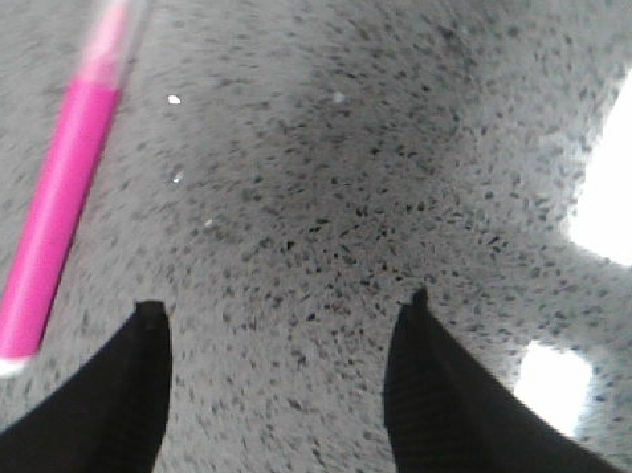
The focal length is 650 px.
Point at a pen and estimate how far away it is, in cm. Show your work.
Pixel: (119, 15)
Endpoints: (42, 167), (89, 182)
Apparent size = sqrt((89 - 42)^2 + (182 - 167)^2) = 49 px
Real size: about 1.6 cm
Distance from the camera = focal length * real size / apparent size = 650 * 1.6 / 49 = 21.2 cm
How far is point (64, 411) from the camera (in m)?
0.077
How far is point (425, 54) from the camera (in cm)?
18.0
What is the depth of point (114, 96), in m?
0.206
